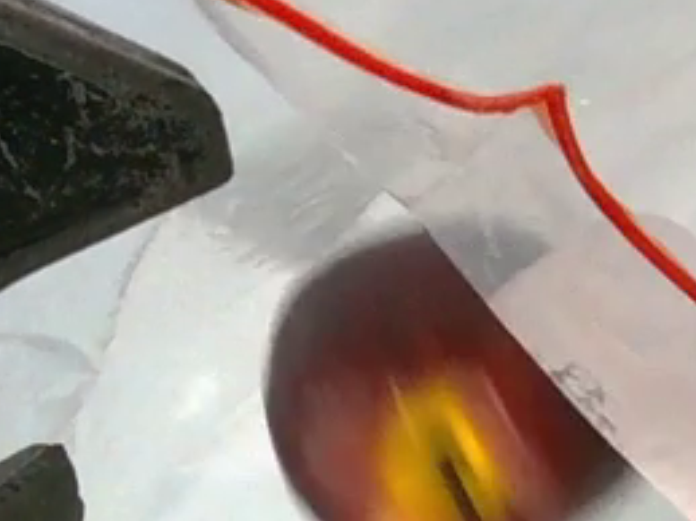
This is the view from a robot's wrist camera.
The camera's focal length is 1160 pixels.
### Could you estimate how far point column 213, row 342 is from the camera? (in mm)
From the viewpoint of this photo, point column 213, row 342 is 421 mm away.

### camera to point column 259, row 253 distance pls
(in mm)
Point column 259, row 253 has a depth from the camera of 421 mm.

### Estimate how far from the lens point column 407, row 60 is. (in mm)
The picture puts point column 407, row 60 at a depth of 412 mm.

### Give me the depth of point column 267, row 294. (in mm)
The camera depth at point column 267, row 294 is 415 mm.

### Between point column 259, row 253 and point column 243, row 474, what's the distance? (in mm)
Measured in 3D, the distance from point column 259, row 253 to point column 243, row 474 is 79 mm.

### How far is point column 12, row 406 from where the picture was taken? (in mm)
Relative to the camera, point column 12, row 406 sits at a depth of 459 mm.

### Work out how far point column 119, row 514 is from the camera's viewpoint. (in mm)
Seen from the camera, point column 119, row 514 lies at a depth of 422 mm.

